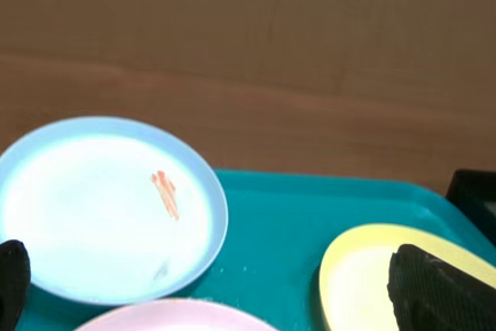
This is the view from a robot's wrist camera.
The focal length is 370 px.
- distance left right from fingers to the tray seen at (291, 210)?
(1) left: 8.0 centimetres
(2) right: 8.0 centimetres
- (2) right: 8.0 centimetres
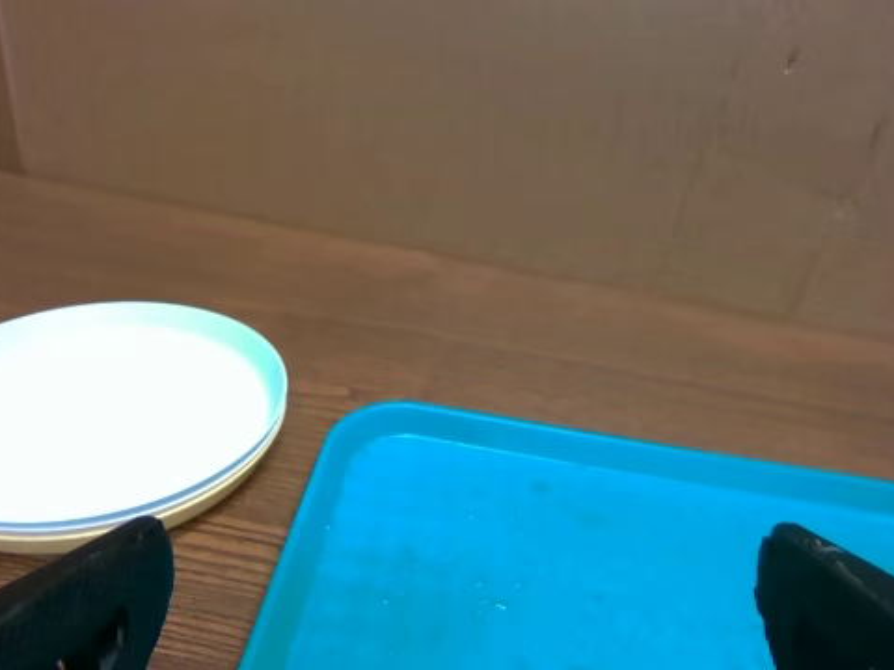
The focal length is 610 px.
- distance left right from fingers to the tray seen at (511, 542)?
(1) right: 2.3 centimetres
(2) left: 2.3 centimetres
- (1) right: 2.3 centimetres
